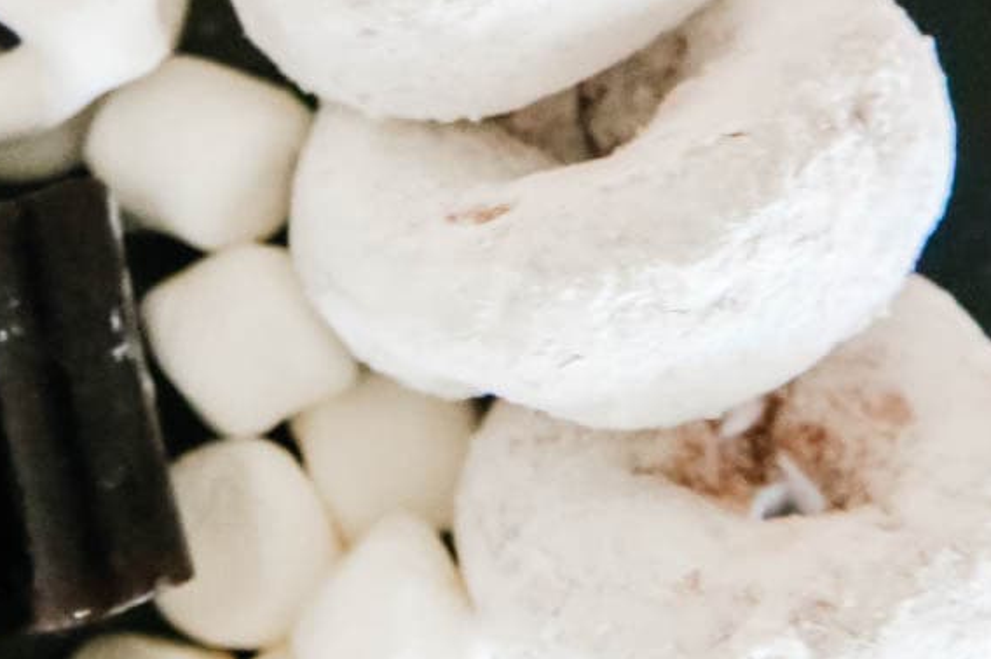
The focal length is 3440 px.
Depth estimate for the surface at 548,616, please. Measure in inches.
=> The depth is 11.6 inches.
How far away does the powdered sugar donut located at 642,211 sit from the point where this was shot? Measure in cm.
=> The camera is 28.3 centimeters from the powdered sugar donut located at 642,211.
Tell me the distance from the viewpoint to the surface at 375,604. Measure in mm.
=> 310 millimeters from the camera.
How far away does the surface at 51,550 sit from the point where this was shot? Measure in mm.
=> 302 millimeters, roughly.
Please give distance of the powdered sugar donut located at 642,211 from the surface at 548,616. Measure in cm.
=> Estimated: 3.8 centimeters.
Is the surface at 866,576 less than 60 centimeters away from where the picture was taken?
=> Yes.
